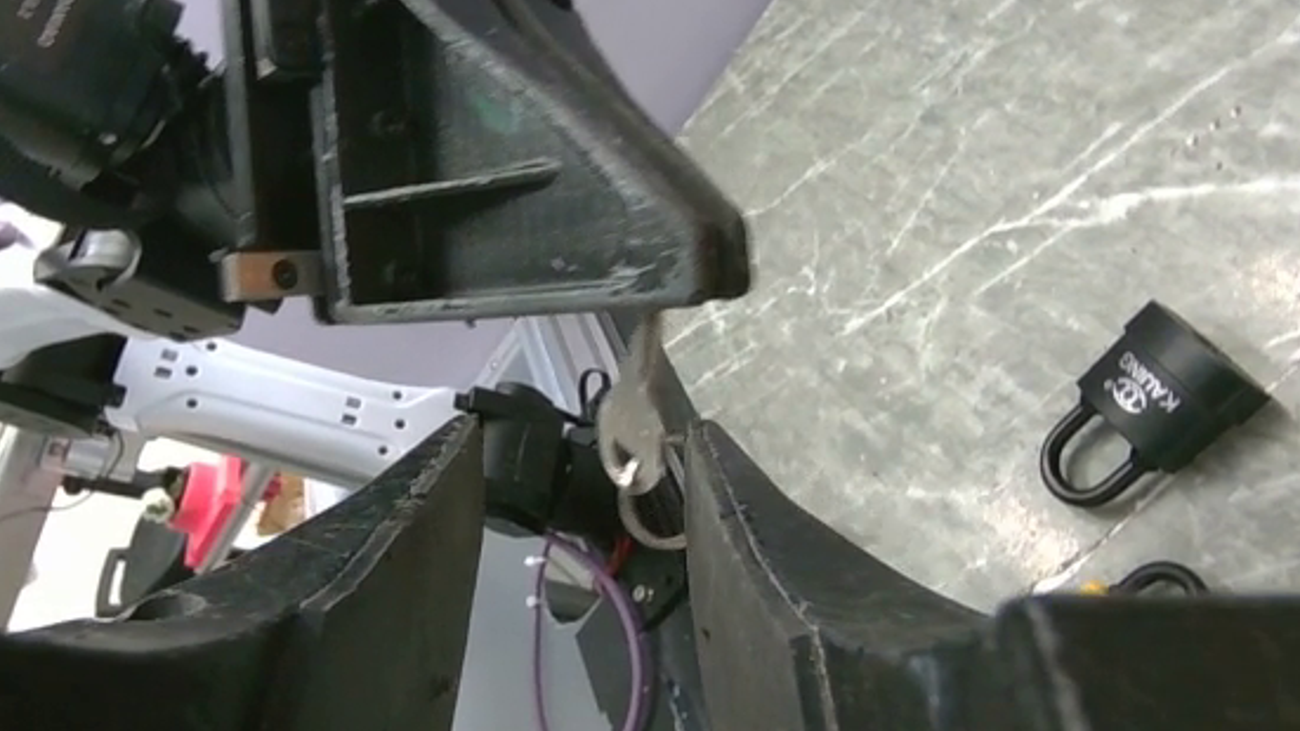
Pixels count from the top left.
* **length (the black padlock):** 0.09 m.
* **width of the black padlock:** 0.05 m.
